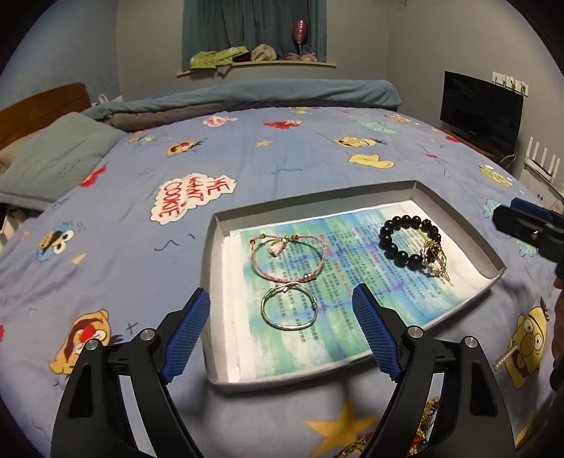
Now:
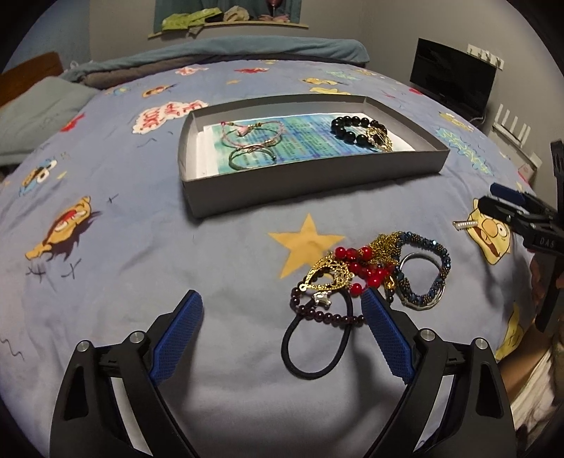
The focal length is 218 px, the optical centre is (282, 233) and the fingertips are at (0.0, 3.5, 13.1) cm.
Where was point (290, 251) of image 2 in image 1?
[324, 437]
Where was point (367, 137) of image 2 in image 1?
[421, 258]
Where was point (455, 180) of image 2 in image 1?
[504, 296]
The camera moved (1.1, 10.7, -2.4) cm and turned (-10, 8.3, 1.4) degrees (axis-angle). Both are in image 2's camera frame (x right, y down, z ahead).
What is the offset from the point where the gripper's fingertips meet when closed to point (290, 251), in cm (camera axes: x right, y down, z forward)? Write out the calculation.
In image 1: (324, 437)
Lens distortion: too large to triangulate
Depth by eye ≈ 14.5 cm
Right of the camera = (x − centre x) × depth / focal length = (290 − 282) × 14.5 / 218 = 0.5 cm
Down from the camera = (y − centre y) × depth / focal length = (251 − 233) × 14.5 / 218 = 1.2 cm
Offset = (right, down, depth) − fingertips = (0.5, 1.2, 14.5) − (0.0, 3.5, 13.1) = (0.5, -2.3, 1.4) cm
Is that point where the fingertips would close? no
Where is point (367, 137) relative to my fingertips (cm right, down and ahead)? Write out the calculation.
In image 1: (421, 258)
Lens distortion: too large to triangulate
Depth by eye ≈ 24.1 cm
Right of the camera ≈ 10.7 cm
Down from the camera ≈ -12.1 cm
Offset = (right, down, depth) − fingertips = (10.7, -12.1, 24.1) − (0.0, 3.5, 13.1) = (10.7, -15.6, 11.0) cm
Is that point where the fingertips would close? no
